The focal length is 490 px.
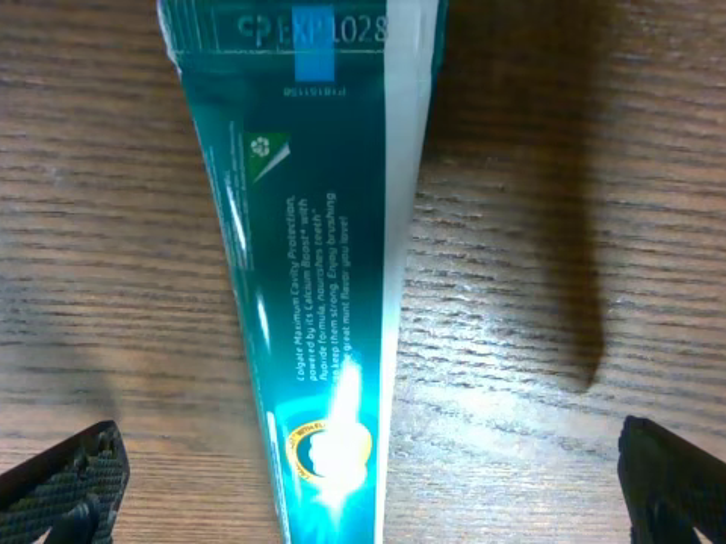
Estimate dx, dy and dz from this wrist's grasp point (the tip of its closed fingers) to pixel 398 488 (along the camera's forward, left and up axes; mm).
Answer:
(24, -9, -18)

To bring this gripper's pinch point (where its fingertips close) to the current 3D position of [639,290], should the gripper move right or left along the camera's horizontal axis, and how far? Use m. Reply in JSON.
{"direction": "right", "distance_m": 0.053}

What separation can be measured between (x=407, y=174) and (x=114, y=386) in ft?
0.239

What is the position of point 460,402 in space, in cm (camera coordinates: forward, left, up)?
(10.5, -2.1, -2.8)

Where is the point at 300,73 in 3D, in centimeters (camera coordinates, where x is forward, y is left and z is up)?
(6.1, 0.8, 2.5)

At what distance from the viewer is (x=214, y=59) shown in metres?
0.061

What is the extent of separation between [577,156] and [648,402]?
6.3 centimetres

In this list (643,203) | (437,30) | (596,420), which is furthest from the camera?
(596,420)

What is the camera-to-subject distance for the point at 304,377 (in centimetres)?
7.8

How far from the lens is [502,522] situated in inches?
5.06

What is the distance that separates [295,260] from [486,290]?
0.039 meters

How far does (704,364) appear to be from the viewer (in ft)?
0.342

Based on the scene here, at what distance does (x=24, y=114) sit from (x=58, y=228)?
0.73 inches

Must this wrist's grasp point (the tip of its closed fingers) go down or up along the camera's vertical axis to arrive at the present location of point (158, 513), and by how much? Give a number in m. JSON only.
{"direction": "down", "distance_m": 0.024}

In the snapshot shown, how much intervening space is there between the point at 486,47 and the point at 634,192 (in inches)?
1.43

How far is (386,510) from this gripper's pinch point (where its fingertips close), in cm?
3.9

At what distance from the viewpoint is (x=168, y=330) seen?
0.299 ft

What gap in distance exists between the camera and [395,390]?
10.3 centimetres

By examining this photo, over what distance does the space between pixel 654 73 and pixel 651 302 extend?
0.143ft

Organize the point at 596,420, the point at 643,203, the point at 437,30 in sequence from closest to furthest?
the point at 437,30
the point at 643,203
the point at 596,420

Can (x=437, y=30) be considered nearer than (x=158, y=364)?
Yes

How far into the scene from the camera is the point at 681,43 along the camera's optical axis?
71 millimetres

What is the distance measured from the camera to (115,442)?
9.2 cm

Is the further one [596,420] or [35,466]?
[596,420]

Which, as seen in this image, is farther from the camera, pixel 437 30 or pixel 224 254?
pixel 224 254

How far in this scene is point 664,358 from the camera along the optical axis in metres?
0.102

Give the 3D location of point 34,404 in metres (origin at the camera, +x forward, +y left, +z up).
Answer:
(0.098, 0.067, -0.027)
